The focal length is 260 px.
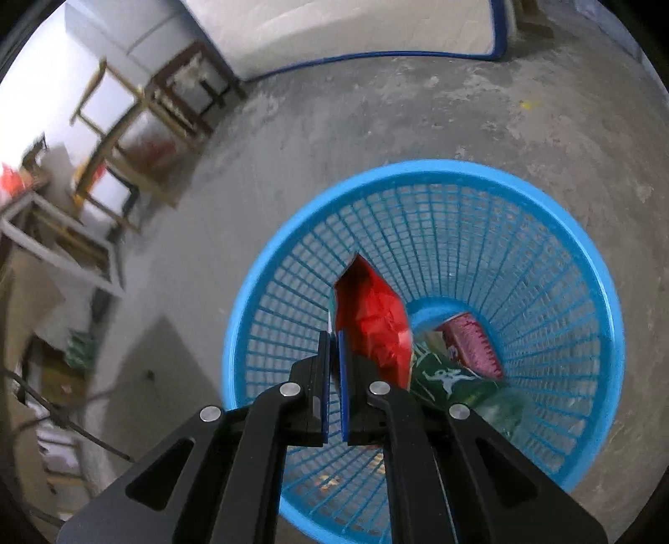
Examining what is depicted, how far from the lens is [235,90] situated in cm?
97.9

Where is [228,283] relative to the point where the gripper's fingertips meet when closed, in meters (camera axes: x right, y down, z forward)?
(-0.217, -0.022, 0.385)

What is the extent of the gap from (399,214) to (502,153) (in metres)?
0.341

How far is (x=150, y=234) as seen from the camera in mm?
875

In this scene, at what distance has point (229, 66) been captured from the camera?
1.059 metres

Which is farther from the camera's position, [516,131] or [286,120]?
[286,120]

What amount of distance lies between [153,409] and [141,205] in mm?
1165

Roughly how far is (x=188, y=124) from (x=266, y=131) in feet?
2.104

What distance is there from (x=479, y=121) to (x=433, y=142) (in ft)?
0.413

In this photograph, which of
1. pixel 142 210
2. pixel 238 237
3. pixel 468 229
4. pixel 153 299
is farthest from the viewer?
pixel 142 210

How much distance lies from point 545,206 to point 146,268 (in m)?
1.043

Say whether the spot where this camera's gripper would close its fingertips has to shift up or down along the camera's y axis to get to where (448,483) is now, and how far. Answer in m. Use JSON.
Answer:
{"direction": "down", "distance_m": 0.020}

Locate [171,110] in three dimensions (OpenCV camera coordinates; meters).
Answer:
(-0.729, -0.754, 0.821)

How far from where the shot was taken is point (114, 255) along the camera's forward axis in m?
1.050

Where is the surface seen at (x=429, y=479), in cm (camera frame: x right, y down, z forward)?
(2.1, 4.5, 4.0)

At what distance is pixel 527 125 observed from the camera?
33.9cm

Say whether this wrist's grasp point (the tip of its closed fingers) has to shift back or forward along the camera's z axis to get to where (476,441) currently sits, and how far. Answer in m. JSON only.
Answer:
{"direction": "back", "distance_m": 0.077}

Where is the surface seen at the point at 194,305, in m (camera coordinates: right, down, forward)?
(-0.325, 0.069, 0.547)

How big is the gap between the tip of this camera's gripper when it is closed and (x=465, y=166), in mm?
138

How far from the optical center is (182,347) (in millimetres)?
514

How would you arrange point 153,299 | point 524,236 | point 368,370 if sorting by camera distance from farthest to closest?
point 153,299 > point 524,236 > point 368,370

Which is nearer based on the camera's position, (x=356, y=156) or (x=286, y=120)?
(x=356, y=156)

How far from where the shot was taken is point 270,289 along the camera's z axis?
17.4cm

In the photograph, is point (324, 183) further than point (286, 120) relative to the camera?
No

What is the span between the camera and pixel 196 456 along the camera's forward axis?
0.148ft

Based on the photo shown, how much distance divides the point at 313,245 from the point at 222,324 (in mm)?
376

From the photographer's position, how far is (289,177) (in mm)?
559
